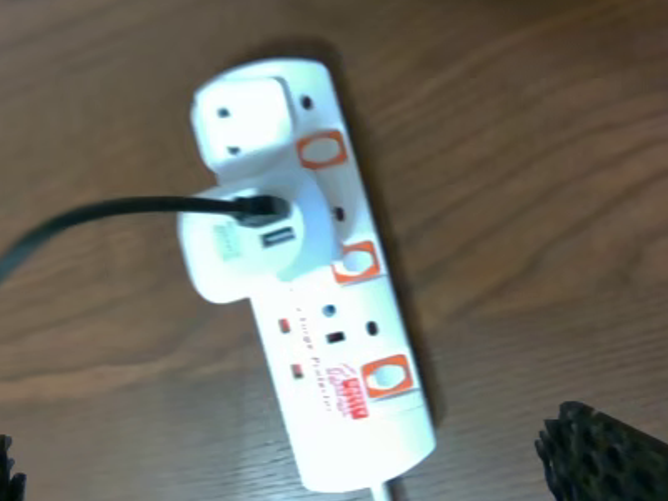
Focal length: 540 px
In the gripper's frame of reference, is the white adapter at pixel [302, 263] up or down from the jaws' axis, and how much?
down by 20 millimeters
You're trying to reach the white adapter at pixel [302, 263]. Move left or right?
right
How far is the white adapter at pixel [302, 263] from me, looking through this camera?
225 millimeters
